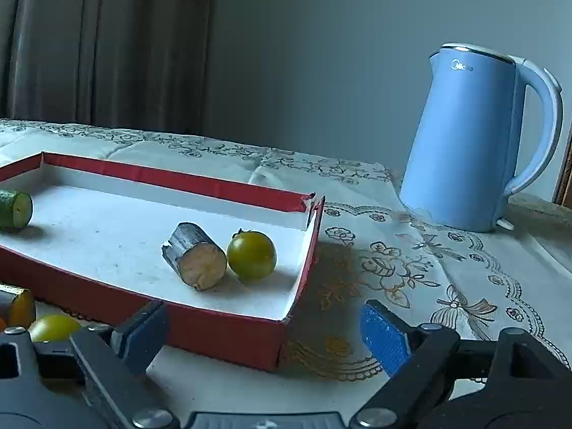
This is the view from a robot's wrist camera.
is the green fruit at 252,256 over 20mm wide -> Yes
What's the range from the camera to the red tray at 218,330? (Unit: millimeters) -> About 186mm
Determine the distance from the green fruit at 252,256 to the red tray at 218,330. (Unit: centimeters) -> About 8.2cm
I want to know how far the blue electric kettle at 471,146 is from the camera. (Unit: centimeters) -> About 41.8cm
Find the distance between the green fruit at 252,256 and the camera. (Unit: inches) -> About 10.3in
